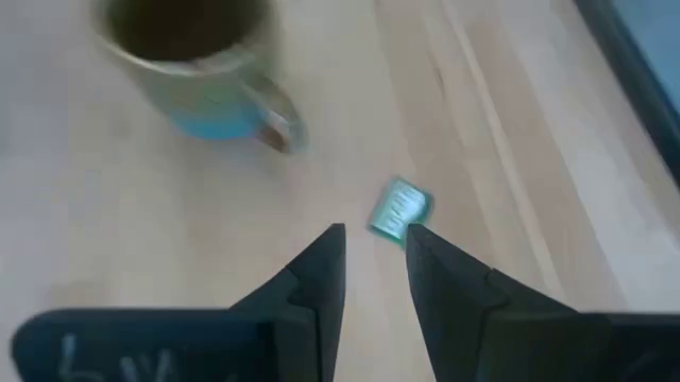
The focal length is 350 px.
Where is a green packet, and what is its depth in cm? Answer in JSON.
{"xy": [405, 205], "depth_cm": 28.2}
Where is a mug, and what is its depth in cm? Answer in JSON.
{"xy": [216, 91], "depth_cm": 20.0}
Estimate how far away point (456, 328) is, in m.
0.072
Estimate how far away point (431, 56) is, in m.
0.349
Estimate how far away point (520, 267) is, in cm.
27.5
